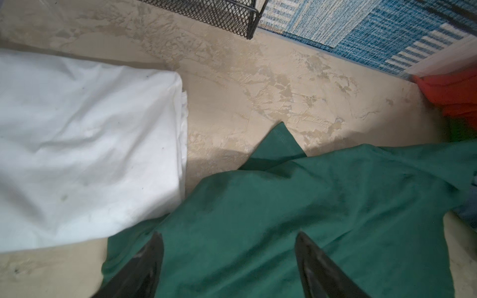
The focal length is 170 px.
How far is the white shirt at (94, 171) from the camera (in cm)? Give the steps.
Actual span ≈ 22.1 cm
Edge pixels: (94, 61), (94, 239)
Apparent span = 239 − 61 = 178 px
Distance = focal length × actual span ÷ apparent span = 170 × 22.1 ÷ 178 = 21.1 cm
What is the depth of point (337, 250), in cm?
28.8
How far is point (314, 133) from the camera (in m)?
0.325
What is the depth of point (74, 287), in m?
0.206
